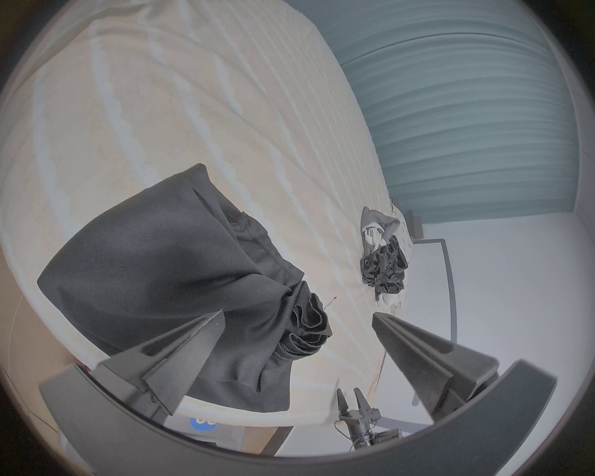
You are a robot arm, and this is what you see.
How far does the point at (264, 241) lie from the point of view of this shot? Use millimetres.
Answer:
The camera is 176 millimetres from the point at (264, 241).
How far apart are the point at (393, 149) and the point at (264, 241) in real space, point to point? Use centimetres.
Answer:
Around 158.3 centimetres, point to point.
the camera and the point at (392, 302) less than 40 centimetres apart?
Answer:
No
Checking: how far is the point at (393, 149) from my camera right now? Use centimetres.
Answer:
It's roughly 120.3 centimetres from the lens.
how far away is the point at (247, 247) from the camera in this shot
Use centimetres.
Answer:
Maybe 15.9 centimetres.
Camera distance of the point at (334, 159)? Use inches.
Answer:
Approximately 15.4 inches.
